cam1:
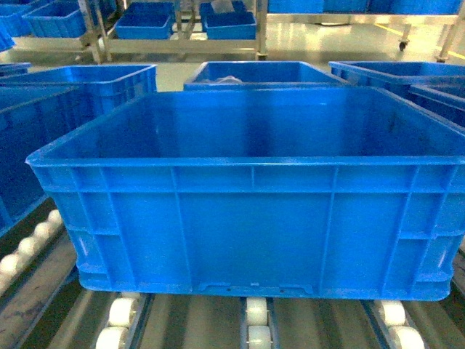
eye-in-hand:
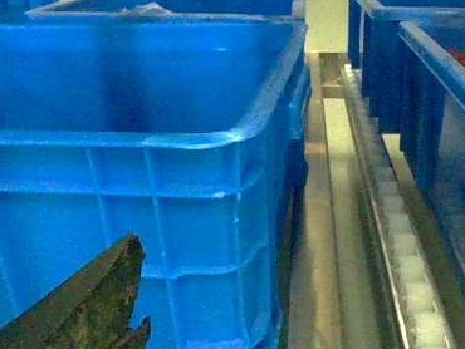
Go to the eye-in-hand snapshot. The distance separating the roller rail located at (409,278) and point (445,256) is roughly 6.6 cm.
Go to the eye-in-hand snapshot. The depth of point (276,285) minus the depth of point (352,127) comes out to -39.0 cm.
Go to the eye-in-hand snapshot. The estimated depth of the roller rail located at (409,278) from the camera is 41.3 cm.
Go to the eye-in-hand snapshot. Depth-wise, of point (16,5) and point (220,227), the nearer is point (220,227).
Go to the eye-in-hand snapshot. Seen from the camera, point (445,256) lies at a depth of 45.4 cm.
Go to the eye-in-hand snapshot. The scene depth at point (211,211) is 25.0 cm.
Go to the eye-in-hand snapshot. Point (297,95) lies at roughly 35.4 cm from the camera.
